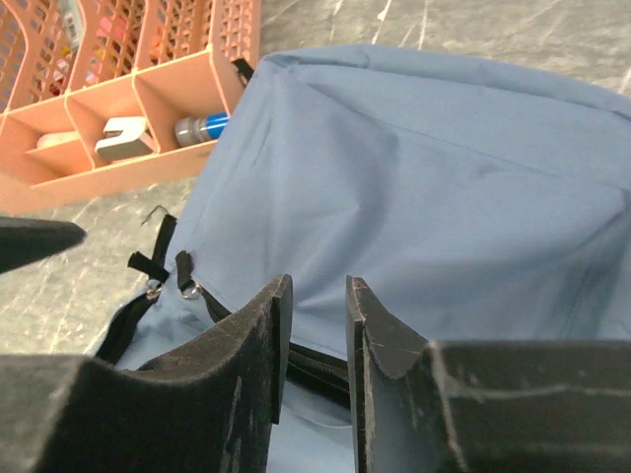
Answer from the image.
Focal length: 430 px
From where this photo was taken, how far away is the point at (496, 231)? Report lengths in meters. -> 0.248m.
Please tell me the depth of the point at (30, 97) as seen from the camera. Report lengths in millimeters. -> 487mm.
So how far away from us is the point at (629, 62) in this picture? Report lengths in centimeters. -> 33.7cm.
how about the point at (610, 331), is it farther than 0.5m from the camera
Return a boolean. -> False
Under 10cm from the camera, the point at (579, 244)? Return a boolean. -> False
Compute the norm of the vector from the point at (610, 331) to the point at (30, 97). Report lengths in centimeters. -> 58.3cm.
